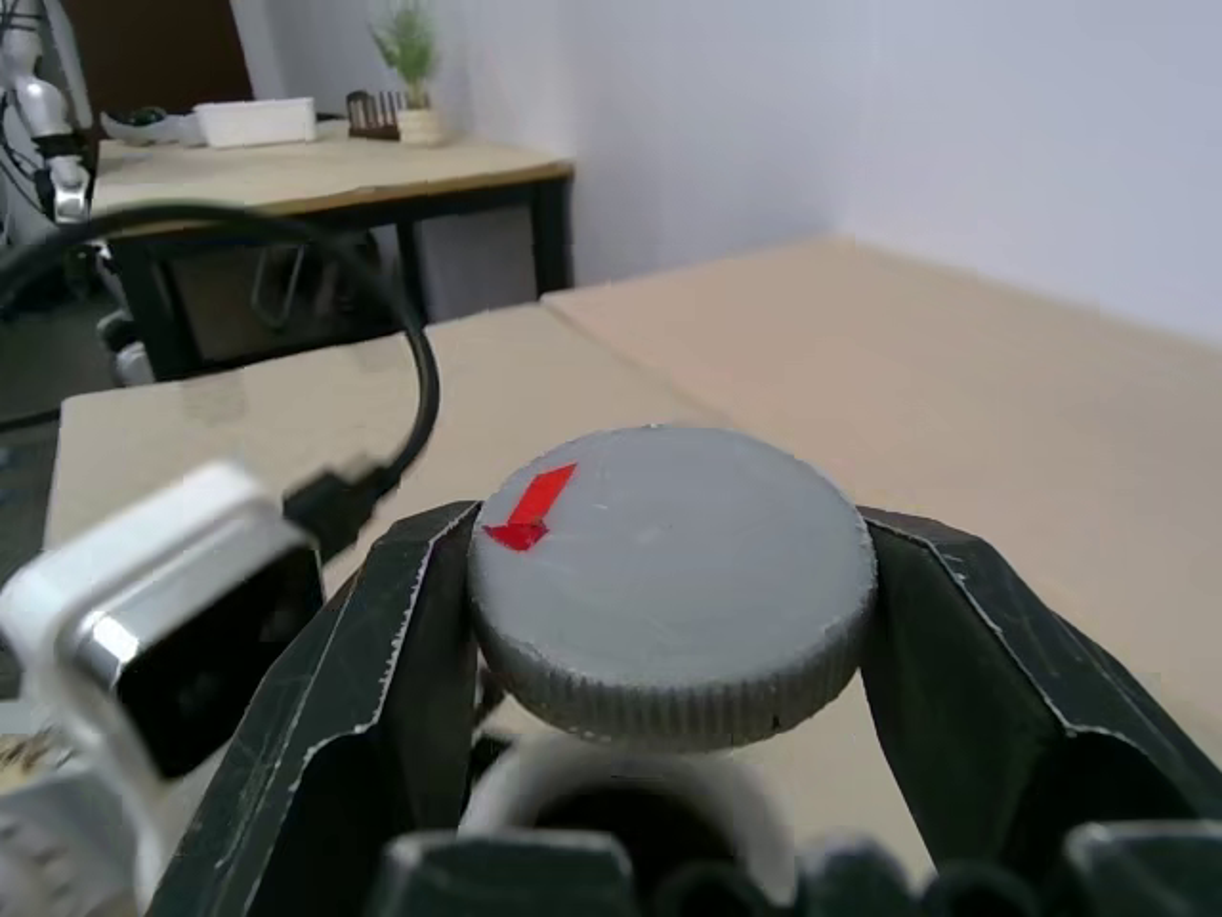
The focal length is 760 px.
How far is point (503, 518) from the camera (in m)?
0.095
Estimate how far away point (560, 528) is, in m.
0.092
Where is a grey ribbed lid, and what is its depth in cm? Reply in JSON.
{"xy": [684, 612], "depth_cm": 8.0}
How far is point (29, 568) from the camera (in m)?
0.120
